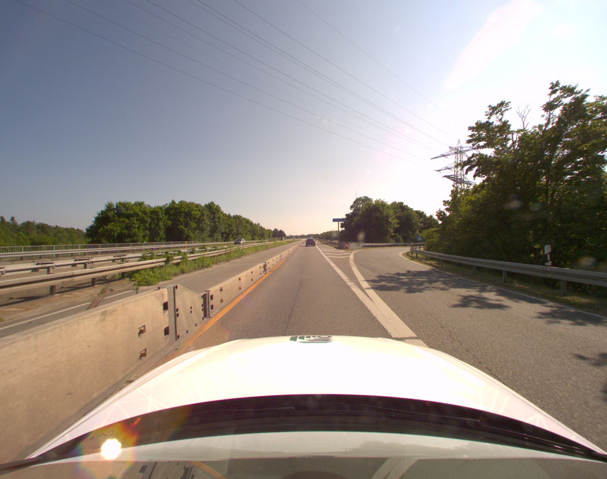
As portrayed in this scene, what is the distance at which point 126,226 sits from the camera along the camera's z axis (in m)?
36.5

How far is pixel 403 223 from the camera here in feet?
227

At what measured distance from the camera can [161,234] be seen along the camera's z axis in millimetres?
42129

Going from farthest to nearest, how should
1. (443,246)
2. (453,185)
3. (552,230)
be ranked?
(453,185) > (443,246) > (552,230)

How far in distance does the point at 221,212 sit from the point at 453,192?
58.0m

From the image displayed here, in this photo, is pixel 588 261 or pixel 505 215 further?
pixel 505 215

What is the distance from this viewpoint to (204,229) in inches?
2286

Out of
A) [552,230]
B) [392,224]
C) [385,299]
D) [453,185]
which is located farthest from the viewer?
[392,224]

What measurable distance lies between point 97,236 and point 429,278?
1891 inches

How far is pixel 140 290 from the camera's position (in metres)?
8.54

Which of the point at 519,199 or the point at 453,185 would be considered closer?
the point at 519,199

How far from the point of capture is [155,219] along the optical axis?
1598 inches

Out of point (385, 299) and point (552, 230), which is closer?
point (385, 299)

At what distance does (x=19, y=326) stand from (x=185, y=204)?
52.8 metres

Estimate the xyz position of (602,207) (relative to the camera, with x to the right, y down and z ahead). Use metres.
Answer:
(10.87, -1.14, 9.20)

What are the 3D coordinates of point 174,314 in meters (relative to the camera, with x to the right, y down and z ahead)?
(-1.91, 1.09, 3.86)

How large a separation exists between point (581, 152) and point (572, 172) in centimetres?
108

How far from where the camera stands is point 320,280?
9518 mm

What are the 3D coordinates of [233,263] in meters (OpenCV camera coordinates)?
(-4.74, 1.63, 17.62)

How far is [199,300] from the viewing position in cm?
483

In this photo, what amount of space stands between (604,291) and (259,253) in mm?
26035

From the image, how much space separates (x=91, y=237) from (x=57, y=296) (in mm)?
40243

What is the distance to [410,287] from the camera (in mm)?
8032
